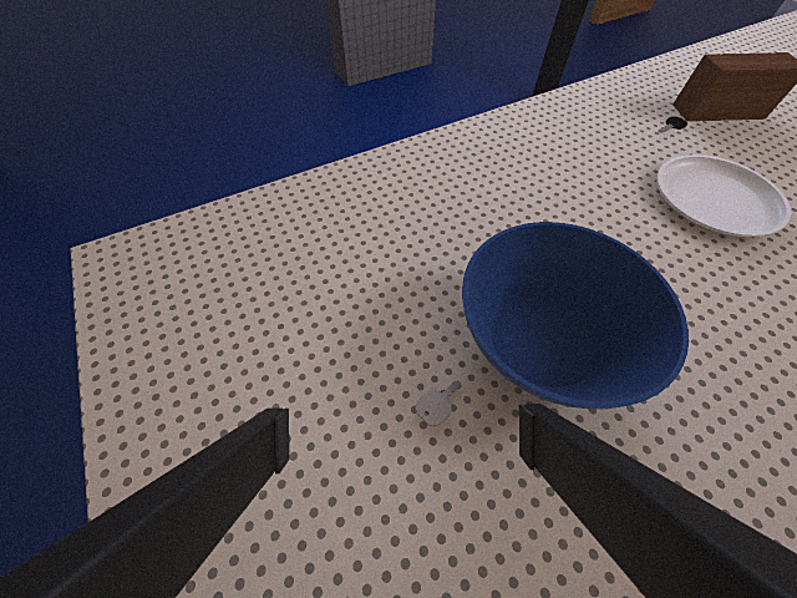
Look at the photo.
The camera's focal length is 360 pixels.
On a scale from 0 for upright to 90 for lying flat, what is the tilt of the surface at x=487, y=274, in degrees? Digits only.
27
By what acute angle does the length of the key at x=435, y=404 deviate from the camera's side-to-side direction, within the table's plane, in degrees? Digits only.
42
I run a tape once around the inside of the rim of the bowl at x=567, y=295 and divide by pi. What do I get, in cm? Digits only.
16
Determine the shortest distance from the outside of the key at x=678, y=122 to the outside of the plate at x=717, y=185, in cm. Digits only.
7
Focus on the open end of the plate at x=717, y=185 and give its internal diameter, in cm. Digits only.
13
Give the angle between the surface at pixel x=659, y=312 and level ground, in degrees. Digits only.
70
